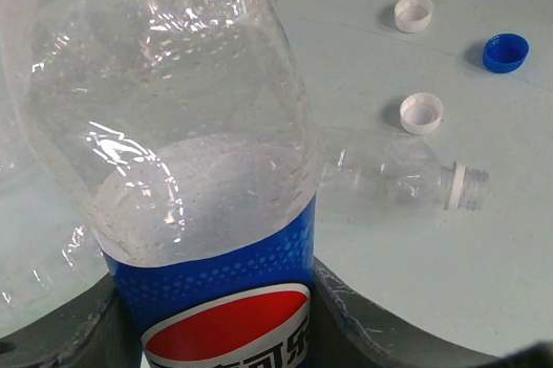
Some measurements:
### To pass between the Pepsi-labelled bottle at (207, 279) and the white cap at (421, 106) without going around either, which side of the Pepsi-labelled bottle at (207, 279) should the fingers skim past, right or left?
right

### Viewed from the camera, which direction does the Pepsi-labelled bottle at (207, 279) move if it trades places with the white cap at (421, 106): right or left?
right

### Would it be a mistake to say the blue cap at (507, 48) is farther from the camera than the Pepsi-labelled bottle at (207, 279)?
no

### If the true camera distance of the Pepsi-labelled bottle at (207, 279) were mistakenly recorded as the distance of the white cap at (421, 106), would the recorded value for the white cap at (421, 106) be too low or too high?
too low

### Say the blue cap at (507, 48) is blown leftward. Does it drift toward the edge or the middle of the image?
the middle

